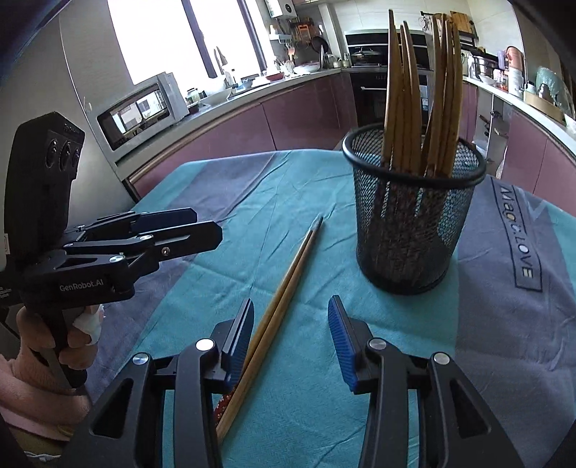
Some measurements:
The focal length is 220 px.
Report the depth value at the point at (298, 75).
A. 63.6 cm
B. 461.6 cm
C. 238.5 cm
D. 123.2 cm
D
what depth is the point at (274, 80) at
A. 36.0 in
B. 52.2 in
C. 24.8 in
B
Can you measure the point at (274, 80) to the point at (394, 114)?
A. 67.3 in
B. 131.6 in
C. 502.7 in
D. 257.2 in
A
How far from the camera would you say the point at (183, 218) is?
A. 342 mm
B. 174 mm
B
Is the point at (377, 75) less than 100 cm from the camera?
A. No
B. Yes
A
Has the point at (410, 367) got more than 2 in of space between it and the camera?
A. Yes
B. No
A
